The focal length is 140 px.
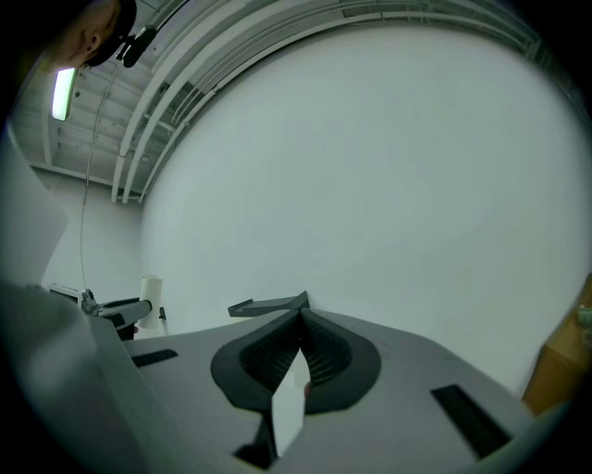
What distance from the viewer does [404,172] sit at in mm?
249

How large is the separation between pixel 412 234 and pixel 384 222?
63 mm

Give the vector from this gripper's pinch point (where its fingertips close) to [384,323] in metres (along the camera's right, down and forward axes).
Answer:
(0.189, 0.128, 0.131)

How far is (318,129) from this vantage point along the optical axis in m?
0.349

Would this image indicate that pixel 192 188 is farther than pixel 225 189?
Yes

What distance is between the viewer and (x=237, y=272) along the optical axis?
0.414 meters

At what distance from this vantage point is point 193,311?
53.0 centimetres

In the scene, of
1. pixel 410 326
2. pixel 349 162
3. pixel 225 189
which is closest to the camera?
pixel 410 326

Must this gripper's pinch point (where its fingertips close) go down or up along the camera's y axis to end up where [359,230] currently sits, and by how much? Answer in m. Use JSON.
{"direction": "up", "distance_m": 0.066}

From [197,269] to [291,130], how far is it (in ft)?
2.155

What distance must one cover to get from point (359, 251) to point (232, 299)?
0.410 m

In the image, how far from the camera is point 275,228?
368 millimetres

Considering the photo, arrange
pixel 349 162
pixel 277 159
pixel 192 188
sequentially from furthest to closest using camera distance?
pixel 192 188, pixel 277 159, pixel 349 162

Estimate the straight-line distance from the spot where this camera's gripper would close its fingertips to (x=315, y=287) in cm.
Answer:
21.6

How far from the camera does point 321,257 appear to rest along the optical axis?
309mm

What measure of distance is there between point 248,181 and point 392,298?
512 millimetres

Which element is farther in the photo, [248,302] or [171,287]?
[171,287]

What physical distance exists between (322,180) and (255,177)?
22.6 cm

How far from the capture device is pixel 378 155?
0.276 metres

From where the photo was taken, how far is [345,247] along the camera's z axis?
29.0cm

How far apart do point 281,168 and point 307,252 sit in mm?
255

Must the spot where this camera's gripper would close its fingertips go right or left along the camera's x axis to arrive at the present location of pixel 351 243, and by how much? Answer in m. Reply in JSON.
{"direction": "right", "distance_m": 0.123}

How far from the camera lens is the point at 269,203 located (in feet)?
1.264

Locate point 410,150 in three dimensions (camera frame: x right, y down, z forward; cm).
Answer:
(26.6, -20.5, 24.4)

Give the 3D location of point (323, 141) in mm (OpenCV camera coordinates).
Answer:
(72, -266, 339)

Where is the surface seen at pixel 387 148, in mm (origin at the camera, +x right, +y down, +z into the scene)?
(215, -213, 268)
